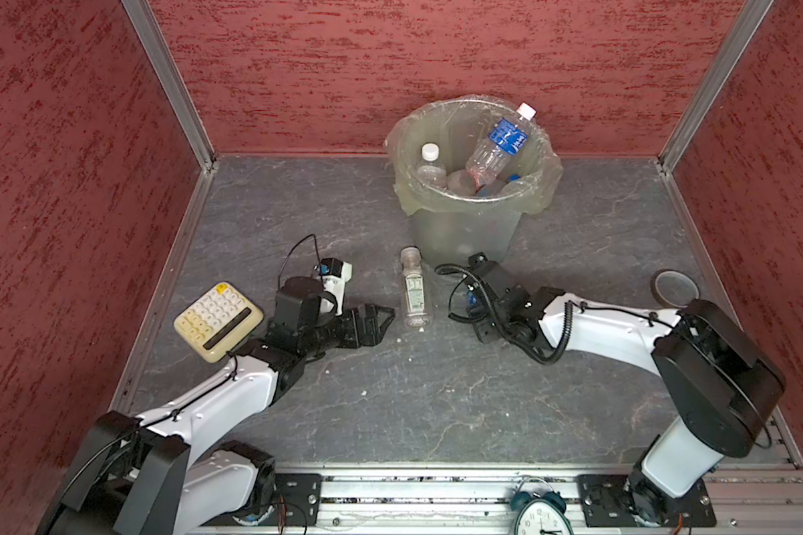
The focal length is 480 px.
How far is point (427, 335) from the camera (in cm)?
93.7
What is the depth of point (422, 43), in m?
1.01
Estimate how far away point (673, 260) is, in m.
1.05
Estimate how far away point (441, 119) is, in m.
0.95
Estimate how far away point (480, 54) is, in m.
1.03
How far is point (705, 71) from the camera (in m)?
1.07
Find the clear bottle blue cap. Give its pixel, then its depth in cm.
(488, 192), 94.4 cm
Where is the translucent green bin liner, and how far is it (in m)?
(449, 156), 1.030 m
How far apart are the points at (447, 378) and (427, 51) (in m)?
0.66
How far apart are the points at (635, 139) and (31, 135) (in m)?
1.23
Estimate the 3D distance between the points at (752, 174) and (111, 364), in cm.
130.2
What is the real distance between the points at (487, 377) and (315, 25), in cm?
76.4
